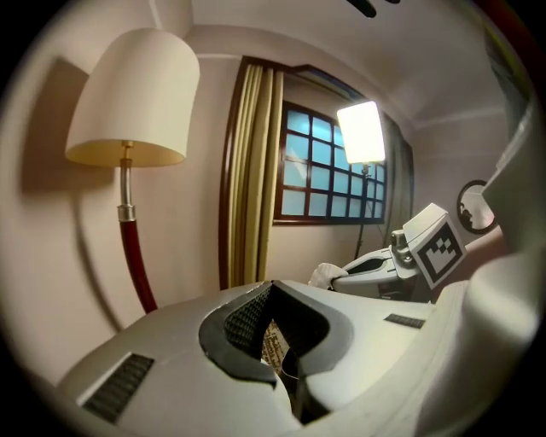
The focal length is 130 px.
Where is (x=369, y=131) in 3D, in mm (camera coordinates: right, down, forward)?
(668, -575, 634)

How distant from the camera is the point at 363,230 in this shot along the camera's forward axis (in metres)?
1.450

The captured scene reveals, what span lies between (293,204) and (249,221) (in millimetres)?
523

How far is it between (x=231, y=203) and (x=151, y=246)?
55.4 centimetres

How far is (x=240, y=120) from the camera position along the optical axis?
65.3cm

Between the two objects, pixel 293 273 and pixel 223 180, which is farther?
pixel 293 273

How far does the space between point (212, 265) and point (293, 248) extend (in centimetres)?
72.7

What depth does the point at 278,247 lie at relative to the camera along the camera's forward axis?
112.2 centimetres

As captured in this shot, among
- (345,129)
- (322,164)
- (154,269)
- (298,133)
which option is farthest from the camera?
(322,164)

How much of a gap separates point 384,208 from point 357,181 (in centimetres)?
76.2

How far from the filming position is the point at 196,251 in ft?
2.209

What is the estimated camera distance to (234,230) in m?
0.773

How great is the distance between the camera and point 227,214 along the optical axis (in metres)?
0.707

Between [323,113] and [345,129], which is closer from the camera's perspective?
[345,129]

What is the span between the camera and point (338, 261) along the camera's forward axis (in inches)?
54.03

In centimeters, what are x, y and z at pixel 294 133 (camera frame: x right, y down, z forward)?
(22.9, -76.3, 104.4)

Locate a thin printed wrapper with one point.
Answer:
(270,341)

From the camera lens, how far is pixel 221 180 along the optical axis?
654 millimetres
